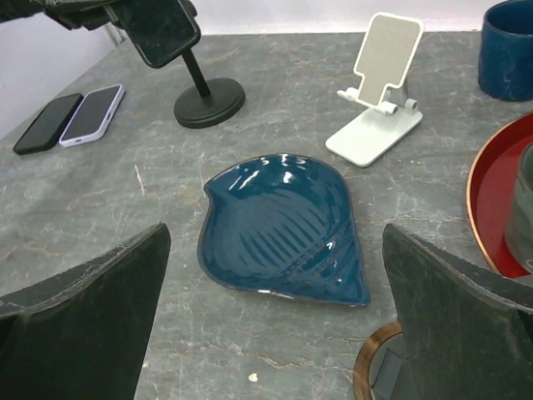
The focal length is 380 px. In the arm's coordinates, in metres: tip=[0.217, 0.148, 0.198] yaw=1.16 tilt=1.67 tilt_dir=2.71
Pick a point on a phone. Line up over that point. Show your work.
Phone: at (156, 6)
Spot straight below the gripper: (338, 388)
Gap right in the image ≈ -0.141 m
Gap up in the image ≈ 0.355 m
Image right, in the arm's axes = (cos(yaw), sin(yaw)) = (cos(1.16), sin(1.16)) = (0.399, 0.917)
Image up, in the arm's axes = (-sin(yaw), cos(yaw)) = (-0.917, 0.399)
Move = gap right × image right + gap up × image up = -0.141 × (0.399, 0.917) + 0.355 × (-0.917, 0.399) = (-0.382, 0.012) m
Target = tip + move = (0.217, 0.148) + (-0.382, 0.012) = (-0.165, 0.160) m
Length of the move = √((-0.382)² + 0.012²) = 0.382 m
Lined up already (within 0.02 m)? 0.382 ≥ 0.02, so no
